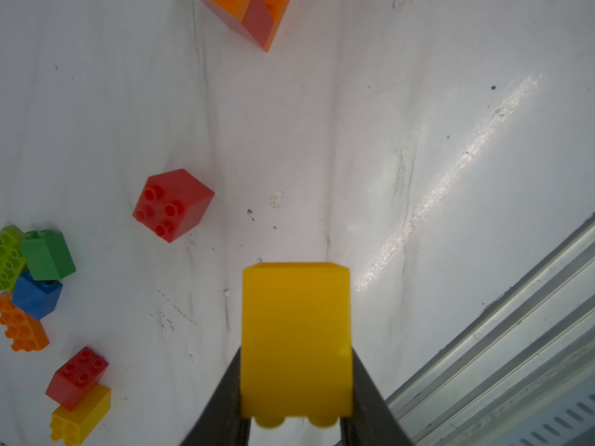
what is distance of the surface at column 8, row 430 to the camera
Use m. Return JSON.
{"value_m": 0.350}
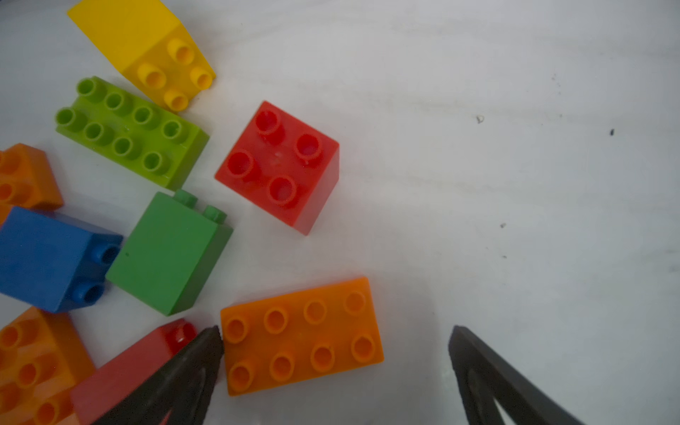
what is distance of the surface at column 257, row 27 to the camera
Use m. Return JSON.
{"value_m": 0.134}
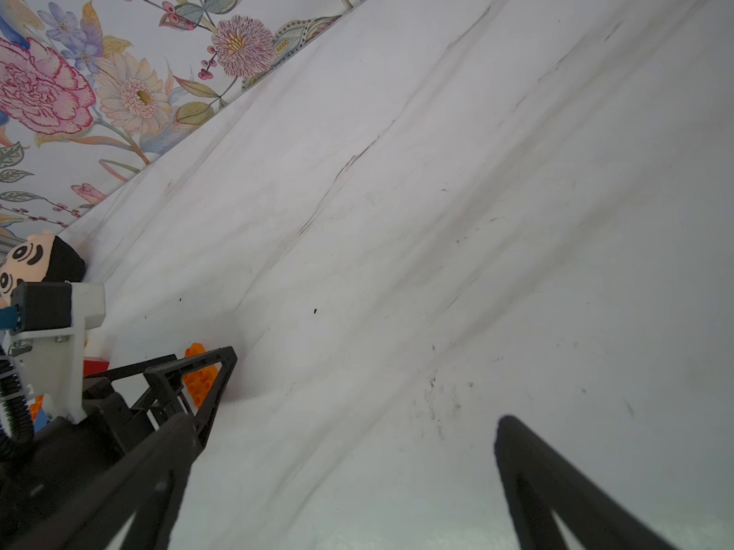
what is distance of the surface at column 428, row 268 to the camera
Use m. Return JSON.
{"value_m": 0.246}
